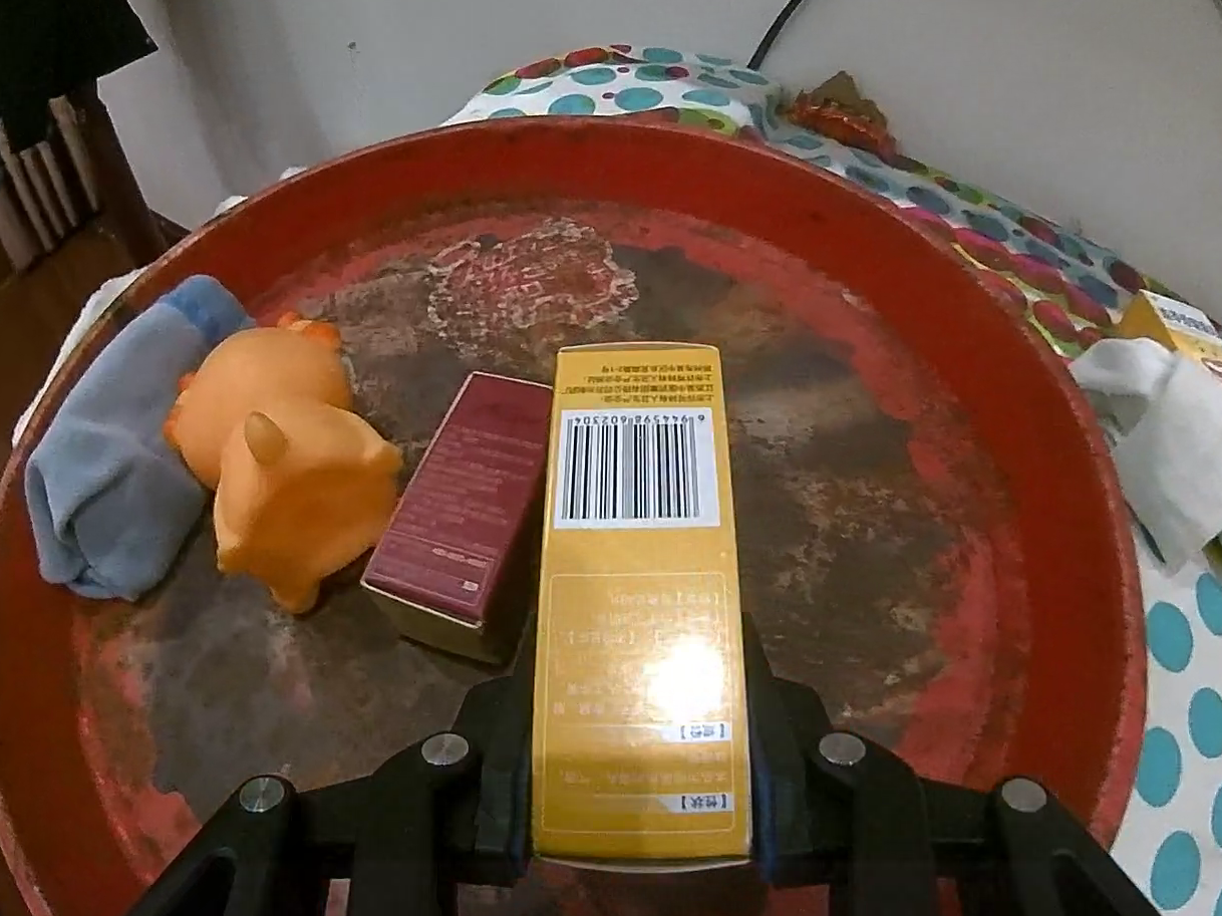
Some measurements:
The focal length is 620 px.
Side to side, the width of the yellow box @ (638,765) is about 3 centimeters.
From the look of it, the red tray is 16 centimeters from the camera.
The estimated depth of the blue cloth from the camera is 12 centimeters.
The small dark red box @ (448,574) appears at a camera distance of 12 centimeters.
The yellow box @ (638,765) has a depth from the camera of 8 centimeters.
